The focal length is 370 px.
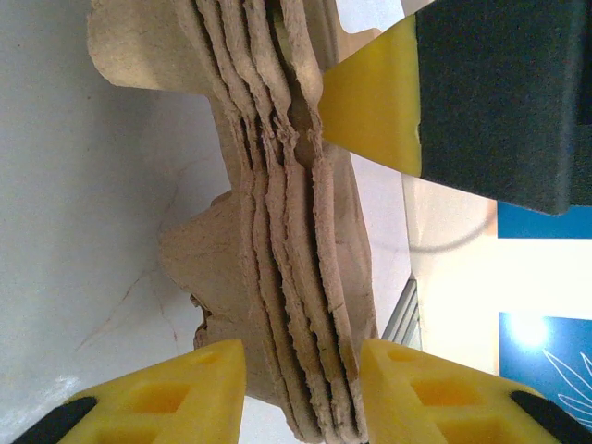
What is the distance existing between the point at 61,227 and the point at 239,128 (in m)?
0.078

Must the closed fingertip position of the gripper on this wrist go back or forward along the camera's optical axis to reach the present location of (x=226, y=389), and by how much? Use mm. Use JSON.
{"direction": "back", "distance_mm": 20}

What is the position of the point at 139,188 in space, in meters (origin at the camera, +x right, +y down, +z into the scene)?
(-0.066, -0.014, 0.152)

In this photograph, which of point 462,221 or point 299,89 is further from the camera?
point 462,221

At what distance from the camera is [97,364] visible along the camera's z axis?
0.135m

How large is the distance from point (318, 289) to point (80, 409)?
0.052m

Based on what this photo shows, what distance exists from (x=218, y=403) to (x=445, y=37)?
0.086m

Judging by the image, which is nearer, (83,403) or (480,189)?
(83,403)

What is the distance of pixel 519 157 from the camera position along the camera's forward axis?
0.078 meters

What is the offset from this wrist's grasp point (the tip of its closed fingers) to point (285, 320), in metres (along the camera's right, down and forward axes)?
(-0.004, -0.009, 0.002)

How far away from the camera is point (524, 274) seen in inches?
21.15

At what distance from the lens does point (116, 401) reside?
62mm

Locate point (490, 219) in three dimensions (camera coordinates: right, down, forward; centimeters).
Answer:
(28.8, -0.3, 53.6)

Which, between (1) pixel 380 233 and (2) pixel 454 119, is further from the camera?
(1) pixel 380 233

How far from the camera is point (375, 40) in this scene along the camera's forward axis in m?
0.083

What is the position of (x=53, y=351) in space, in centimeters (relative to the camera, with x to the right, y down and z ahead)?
(-8.2, 4.4, 12.1)

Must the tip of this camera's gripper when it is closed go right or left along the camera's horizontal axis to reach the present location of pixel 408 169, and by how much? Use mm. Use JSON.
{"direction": "right", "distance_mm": 25}

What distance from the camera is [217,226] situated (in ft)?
0.365

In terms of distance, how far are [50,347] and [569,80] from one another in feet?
0.529

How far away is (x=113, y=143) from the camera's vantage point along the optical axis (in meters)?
0.142

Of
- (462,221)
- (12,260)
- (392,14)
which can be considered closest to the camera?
(12,260)

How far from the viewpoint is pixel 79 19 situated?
0.428 feet

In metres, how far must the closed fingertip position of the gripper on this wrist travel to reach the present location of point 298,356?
0.006

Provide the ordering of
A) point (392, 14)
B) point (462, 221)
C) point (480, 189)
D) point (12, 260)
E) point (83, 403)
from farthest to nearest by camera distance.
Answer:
1. point (462, 221)
2. point (392, 14)
3. point (12, 260)
4. point (480, 189)
5. point (83, 403)

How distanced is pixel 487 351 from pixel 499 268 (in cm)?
15.3

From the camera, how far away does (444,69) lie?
7.7 centimetres

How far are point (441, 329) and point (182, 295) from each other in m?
0.573
